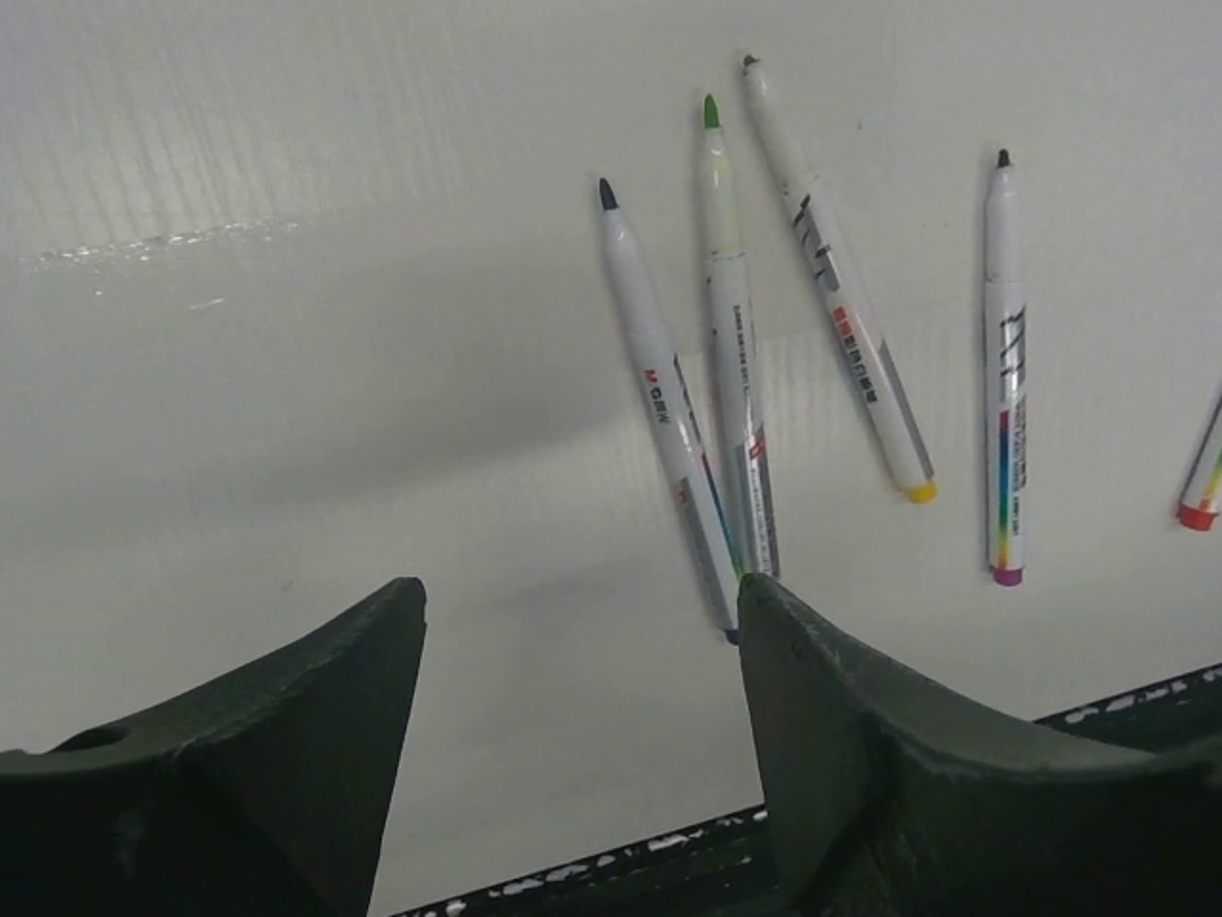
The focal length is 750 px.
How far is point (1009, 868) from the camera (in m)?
0.056
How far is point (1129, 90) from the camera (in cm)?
19.2
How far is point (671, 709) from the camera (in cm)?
23.5
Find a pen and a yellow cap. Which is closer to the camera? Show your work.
Pen: at (863, 344), depth ≈ 19.4 cm
Yellow cap: at (919, 495), depth ≈ 21.6 cm
Depths: 19.4 < 21.6
Closer to the camera: pen
